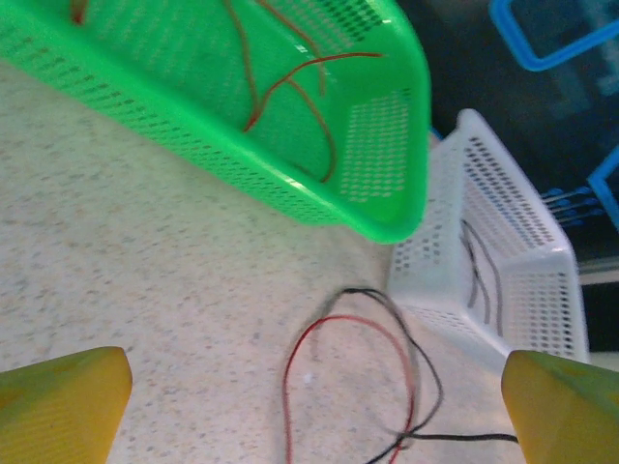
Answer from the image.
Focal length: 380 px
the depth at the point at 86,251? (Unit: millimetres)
231
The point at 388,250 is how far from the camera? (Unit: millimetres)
439
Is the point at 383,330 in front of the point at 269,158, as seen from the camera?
no
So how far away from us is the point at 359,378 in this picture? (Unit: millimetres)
360
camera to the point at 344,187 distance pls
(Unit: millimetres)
378
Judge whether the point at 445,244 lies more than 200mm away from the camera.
yes
